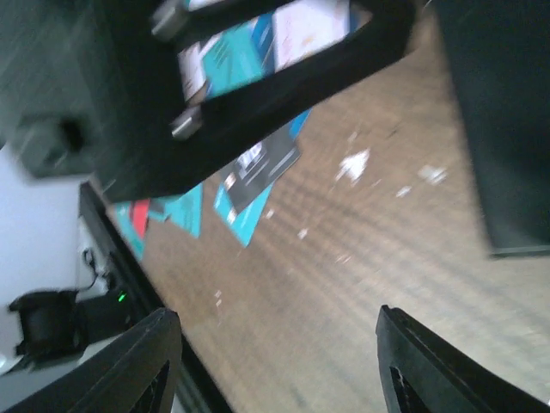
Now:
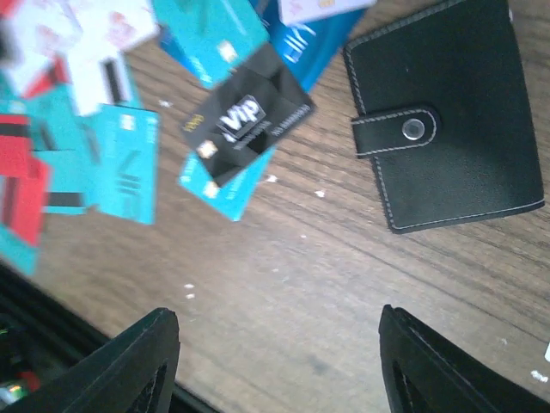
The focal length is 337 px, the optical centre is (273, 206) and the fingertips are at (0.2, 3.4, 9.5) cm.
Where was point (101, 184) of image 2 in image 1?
[173, 200]
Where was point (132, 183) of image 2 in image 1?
[189, 202]
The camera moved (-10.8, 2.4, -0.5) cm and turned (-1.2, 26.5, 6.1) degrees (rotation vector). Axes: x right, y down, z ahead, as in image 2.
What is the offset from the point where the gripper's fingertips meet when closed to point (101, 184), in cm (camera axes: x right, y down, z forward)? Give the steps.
In image 1: (173, 200)
Lens distortion: small
Without the rotation = (173, 200) rotated by (1.2, -26.5, -6.1) degrees = (-42, 214)
Parallax in x = -42 - 101 = -143 px
Pixels from centre = -42 - 273 = -315 px
Depth = (focal length * move right - pixels from centre * move ahead) / parallax = (337 * (-10.8) - (-315) * (-0.5)) / (-143) = (-3639.6 - 157.5) / (-143) = -3797.1 / (-143) = 26.6 cm
Right of the camera = (x - centre x) * depth / focal length = (101 - 273) * 26.6 / 337 = -13.6 cm
Down from the camera = (y - centre y) * depth / focal length = (184 - 206) * 26.6 / 337 = -1.7 cm
Offset = (right, down, depth) - fingertips = (-13.6, -1.7, 26.6) - (0.2, 3.4, 9.5) = (-13.8, -5.1, 17.1) cm
Between the fingers? no
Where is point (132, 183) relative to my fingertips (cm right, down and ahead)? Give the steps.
In image 1: (189, 202)
Lens distortion: small
Without the rotation = (189, 202) rotated by (1.2, -26.5, -6.1) degrees = (-15, 214)
Parallax in x = -15 - 132 = -147 px
Pixels from centre = -15 - 273 = -288 px
Depth = (focal length * move right - pixels from centre * move ahead) / parallax = (337 * (-10.8) - (-288) * (-0.5)) / (-147) = (-3639.6 - 144) / (-147) = -3783.6 / (-147) = 25.7 cm
Right of the camera = (x - centre x) * depth / focal length = (132 - 273) * 25.7 / 337 = -10.8 cm
Down from the camera = (y - centre y) * depth / focal length = (183 - 206) * 25.7 / 337 = -1.8 cm
Offset = (right, down, depth) - fingertips = (-10.8, -1.8, 25.7) - (0.2, 3.4, 9.5) = (-11.0, -5.2, 16.2) cm
Between the fingers? no
